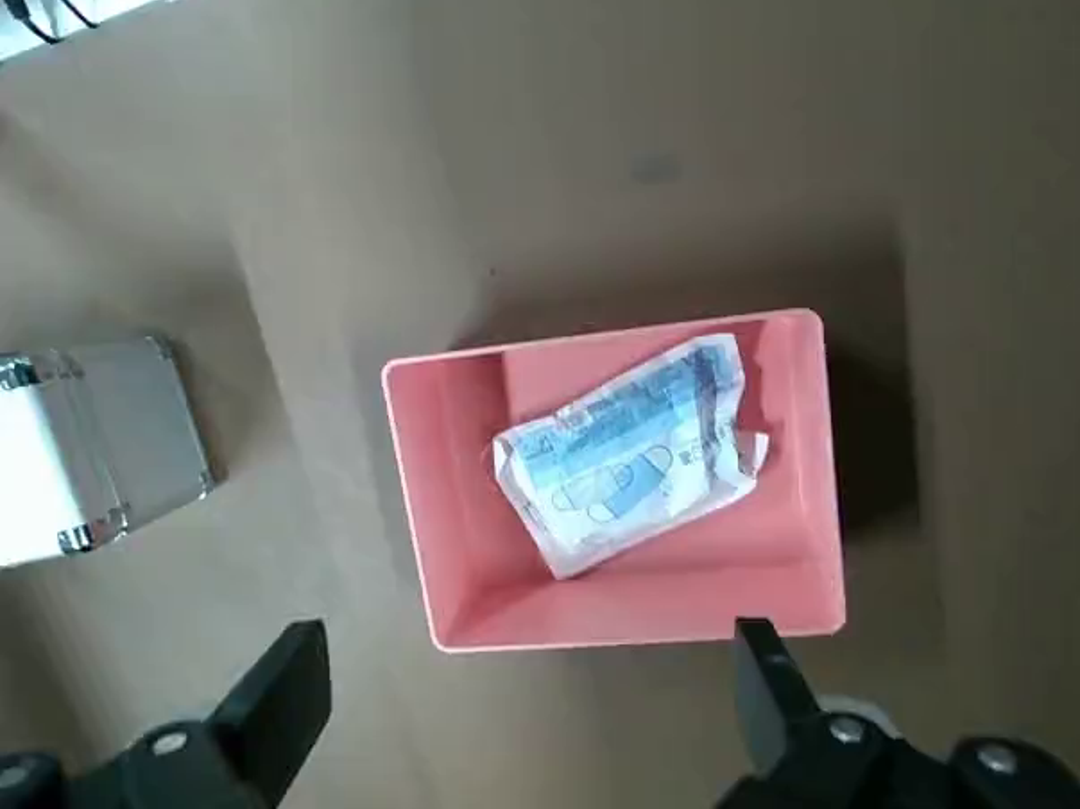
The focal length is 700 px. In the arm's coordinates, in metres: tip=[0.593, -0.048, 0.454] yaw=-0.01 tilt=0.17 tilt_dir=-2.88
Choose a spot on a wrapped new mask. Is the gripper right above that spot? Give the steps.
Wrapped new mask: at (629, 455)
Spot straight below the gripper: (653, 364)
Error right in the image ~ -0.018 m
Error up in the image ~ -0.076 m
Image right, in the arm's axes = (cos(yaw), sin(yaw)) = (cos(-0.01), sin(-0.01)) = (1.000, -0.010)
Image up, in the arm's axes = (-sin(yaw), cos(yaw)) = (0.010, 1.000)
Move = error right * image right + error up * image up = -0.018 * (1.000, -0.010) + (-0.076) * (0.010, 1.000) = (-0.019, -0.076) m
Goal = tip + move = (0.593, -0.048) + (-0.019, -0.076) = (0.574, -0.124) m
Distance to move = sqrt((-0.019)**2 + (-0.076)**2) = 0.078 m
Lined up (within 0.02 m)? 0.078 >= 0.02, so no
